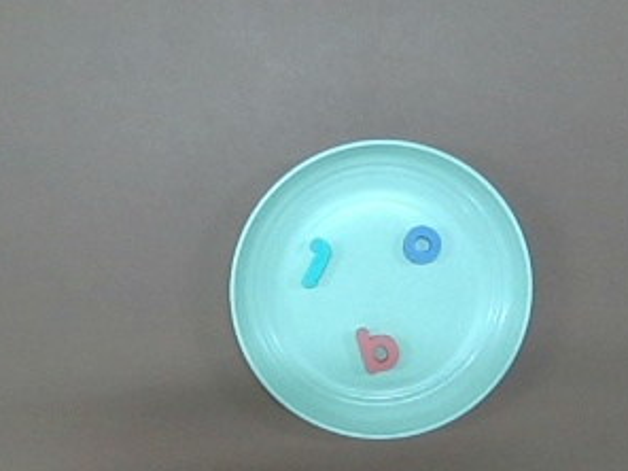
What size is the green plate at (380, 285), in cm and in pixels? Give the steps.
Actual size ~ 19.7 cm
Edge pixels: (230, 289), (531, 289)
Size in pixels = 531 - 230 = 301 px
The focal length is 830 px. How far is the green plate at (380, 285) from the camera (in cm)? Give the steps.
Distance = focal length * actual size / size in pixels = 830 * 19.7 / 301 = 54.3 cm
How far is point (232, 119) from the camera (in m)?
0.547
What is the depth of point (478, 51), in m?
0.539
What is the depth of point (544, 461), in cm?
57.9
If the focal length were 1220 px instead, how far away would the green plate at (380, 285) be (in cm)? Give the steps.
Distance = focal length * actual size / size in pixels = 1220 * 19.7 / 301 = 79.8 cm
